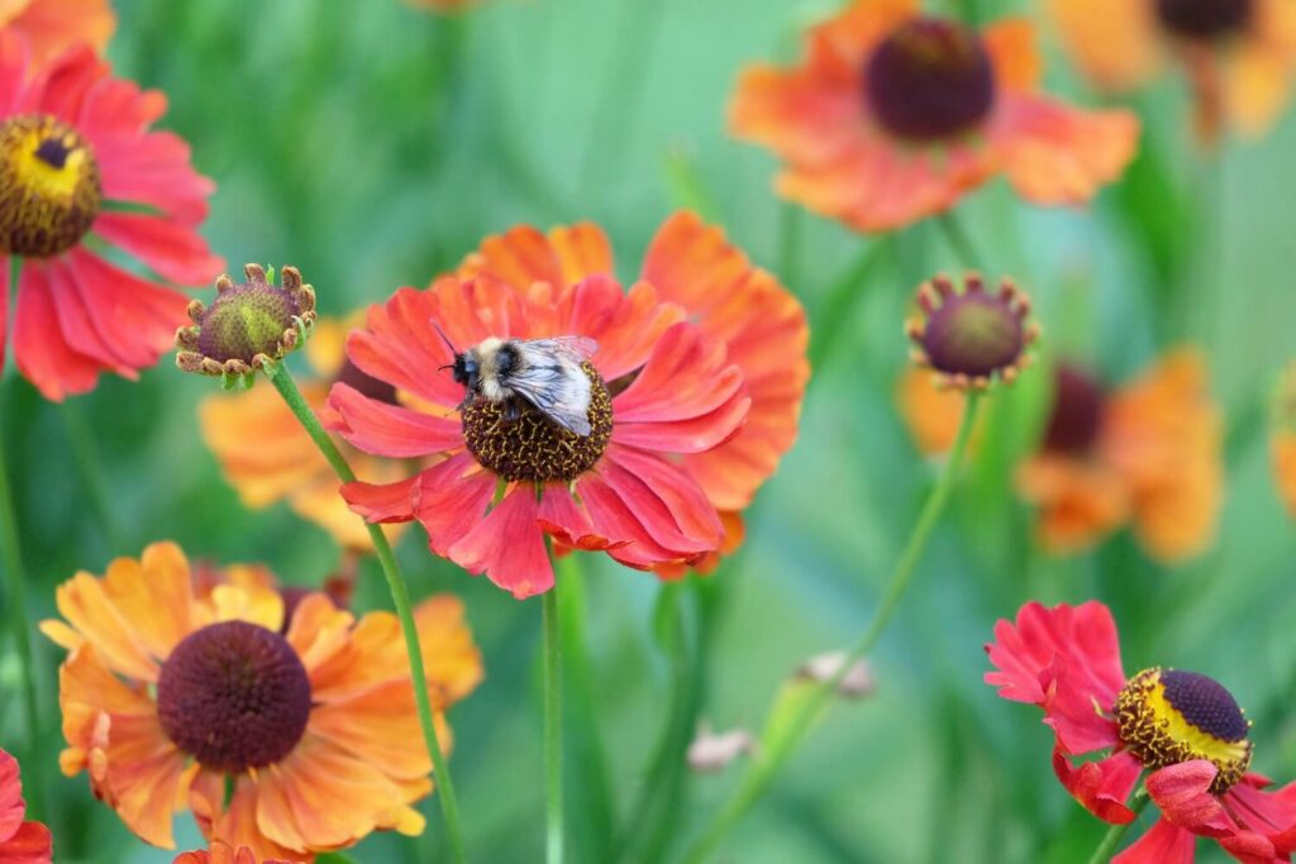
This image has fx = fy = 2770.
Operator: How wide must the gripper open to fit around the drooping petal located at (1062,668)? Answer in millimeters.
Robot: 13 mm.
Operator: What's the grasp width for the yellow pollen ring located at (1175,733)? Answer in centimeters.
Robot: 1.5 cm.
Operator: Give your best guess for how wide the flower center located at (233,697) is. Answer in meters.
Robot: 0.017 m.
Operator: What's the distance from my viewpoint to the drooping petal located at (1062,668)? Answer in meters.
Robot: 0.287 m.
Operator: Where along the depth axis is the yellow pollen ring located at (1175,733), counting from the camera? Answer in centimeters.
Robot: 28.9 cm.
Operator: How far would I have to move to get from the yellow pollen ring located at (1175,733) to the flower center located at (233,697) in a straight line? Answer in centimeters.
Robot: 10.1 cm.
